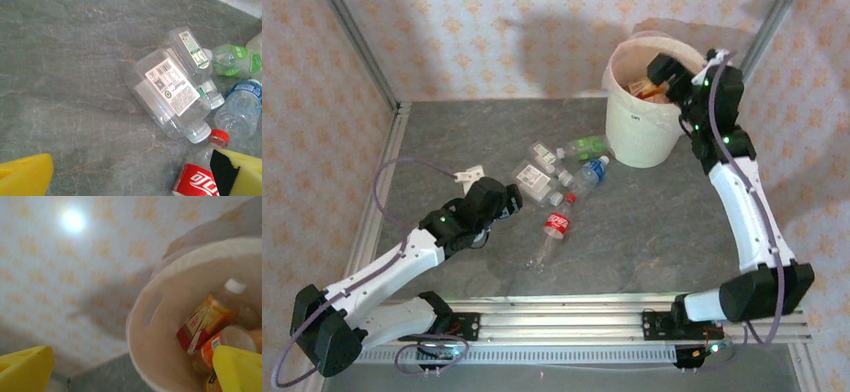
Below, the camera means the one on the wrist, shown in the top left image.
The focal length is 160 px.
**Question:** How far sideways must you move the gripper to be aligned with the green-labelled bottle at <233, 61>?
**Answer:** Approximately 8.2 in to the right.

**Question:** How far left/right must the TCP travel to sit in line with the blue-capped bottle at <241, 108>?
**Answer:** 7.5 in to the right, more or less.

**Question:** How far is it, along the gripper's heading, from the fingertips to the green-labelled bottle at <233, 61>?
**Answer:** The green-labelled bottle at <233, 61> is 10.2 in ahead.

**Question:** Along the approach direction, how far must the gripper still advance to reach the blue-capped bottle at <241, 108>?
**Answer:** Estimated 6.8 in.

